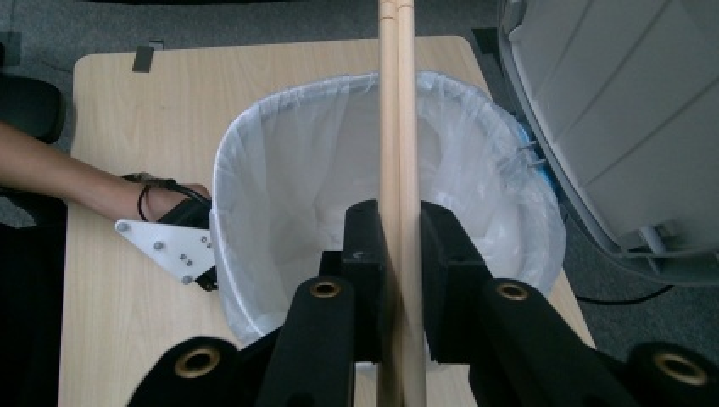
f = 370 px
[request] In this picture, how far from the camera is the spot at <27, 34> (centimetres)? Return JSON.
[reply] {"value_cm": 121.7}
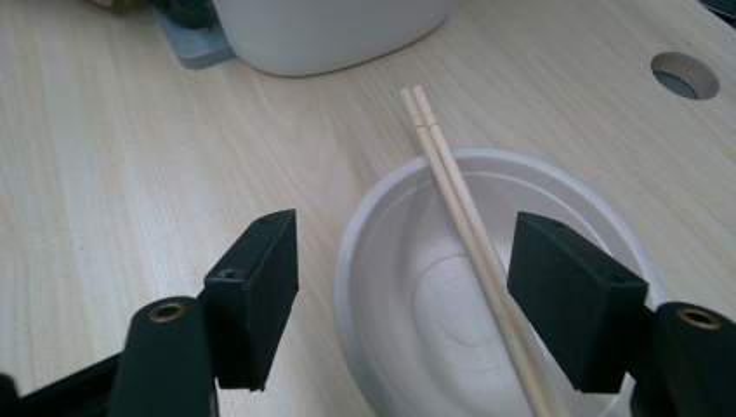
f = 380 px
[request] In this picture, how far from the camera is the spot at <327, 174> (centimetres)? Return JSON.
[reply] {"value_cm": 21.7}
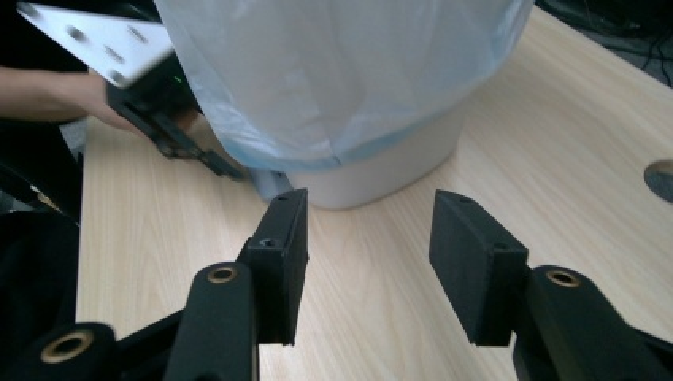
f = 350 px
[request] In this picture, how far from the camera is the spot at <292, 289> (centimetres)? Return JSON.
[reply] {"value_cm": 8.0}
